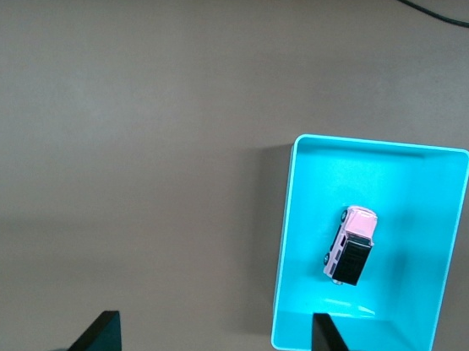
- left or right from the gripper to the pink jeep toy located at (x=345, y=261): right
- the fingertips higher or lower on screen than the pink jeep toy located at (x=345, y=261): lower
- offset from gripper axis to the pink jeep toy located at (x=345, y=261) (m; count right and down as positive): [0.18, 0.08]
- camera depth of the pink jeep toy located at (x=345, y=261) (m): 0.51
